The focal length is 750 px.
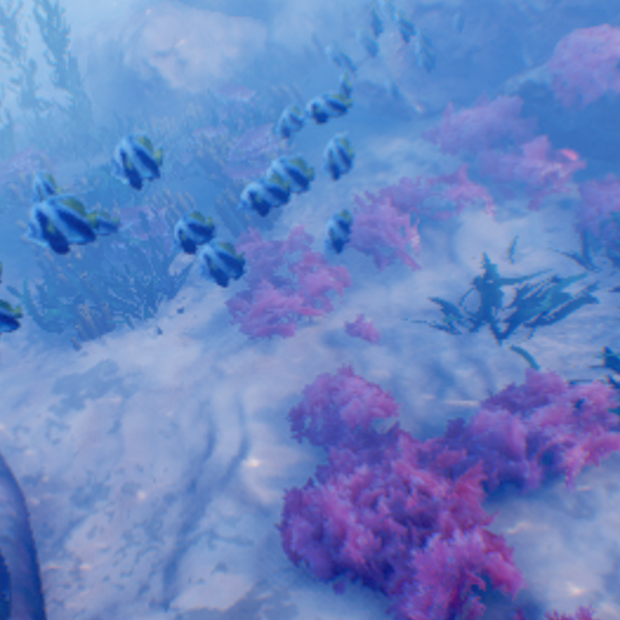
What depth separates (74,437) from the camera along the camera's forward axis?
9.50 metres

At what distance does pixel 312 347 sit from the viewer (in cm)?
1041

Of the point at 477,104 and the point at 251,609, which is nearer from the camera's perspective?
the point at 251,609

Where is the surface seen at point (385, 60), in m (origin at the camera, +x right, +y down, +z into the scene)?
(1.31, -4.86, 15.30)

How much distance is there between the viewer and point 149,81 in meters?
17.6

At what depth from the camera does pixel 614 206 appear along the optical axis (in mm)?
10856

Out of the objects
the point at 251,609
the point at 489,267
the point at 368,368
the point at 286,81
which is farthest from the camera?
the point at 286,81

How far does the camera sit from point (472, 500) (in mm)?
7104

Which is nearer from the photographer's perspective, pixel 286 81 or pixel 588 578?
pixel 588 578

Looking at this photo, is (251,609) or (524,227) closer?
(251,609)

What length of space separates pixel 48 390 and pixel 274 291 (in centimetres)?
362

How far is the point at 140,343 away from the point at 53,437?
7.62ft

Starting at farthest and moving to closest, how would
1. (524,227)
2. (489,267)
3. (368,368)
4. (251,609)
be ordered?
(524,227)
(489,267)
(368,368)
(251,609)

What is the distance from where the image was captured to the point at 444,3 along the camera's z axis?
1529 cm

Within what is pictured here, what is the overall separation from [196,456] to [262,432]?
2.76ft

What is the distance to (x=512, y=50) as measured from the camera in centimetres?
1483

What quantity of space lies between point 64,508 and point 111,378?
2546 millimetres

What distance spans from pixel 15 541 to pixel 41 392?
12.0 ft

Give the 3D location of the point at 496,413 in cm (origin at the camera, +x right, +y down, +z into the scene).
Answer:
(171, 101, 788)

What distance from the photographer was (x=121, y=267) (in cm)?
1350

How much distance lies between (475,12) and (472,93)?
57.4 inches

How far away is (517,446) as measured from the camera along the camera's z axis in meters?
7.54

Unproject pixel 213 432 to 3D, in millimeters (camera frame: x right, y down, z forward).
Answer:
(-1245, 1517, 9269)
